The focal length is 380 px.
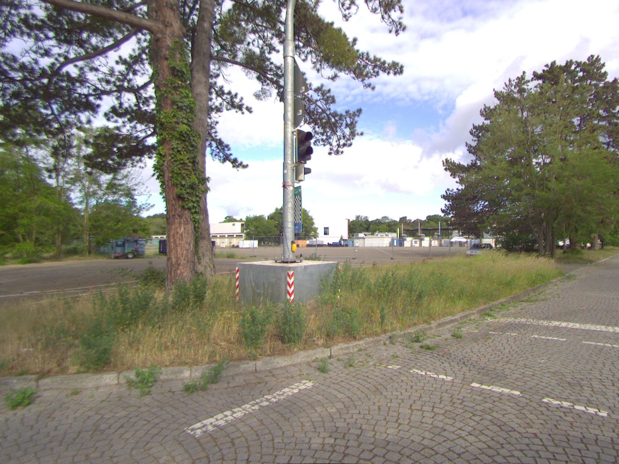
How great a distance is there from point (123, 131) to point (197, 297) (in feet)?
28.5

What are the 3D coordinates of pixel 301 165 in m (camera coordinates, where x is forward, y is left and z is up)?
(7.38, 0.15, 1.24)

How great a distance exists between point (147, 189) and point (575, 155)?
33282 millimetres

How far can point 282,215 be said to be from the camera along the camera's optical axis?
7191 mm

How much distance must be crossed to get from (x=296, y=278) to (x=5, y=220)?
28253 millimetres

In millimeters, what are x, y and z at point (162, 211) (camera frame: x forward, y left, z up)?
(8658, 3262, 443)

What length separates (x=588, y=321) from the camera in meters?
6.89

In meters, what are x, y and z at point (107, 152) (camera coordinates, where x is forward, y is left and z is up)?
(12.98, 6.67, 2.54)

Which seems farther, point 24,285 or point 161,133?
point 24,285

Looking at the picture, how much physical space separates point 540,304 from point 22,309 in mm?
10916

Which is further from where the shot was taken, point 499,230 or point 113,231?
point 499,230

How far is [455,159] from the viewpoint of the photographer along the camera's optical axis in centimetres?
4265

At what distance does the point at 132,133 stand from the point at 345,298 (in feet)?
34.3

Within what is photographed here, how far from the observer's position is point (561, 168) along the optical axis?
30.0 metres

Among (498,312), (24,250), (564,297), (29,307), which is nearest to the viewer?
(29,307)

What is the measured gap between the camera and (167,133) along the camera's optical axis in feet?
28.2

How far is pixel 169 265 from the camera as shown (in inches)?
347

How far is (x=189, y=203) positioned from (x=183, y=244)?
93 centimetres

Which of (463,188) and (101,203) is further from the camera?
(463,188)

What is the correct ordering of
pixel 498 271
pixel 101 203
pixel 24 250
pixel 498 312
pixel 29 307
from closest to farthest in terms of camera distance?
pixel 29 307 → pixel 498 312 → pixel 498 271 → pixel 24 250 → pixel 101 203

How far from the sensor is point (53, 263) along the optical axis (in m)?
21.3

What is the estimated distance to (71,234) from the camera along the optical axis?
2749 centimetres

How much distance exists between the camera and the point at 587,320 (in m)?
7.01
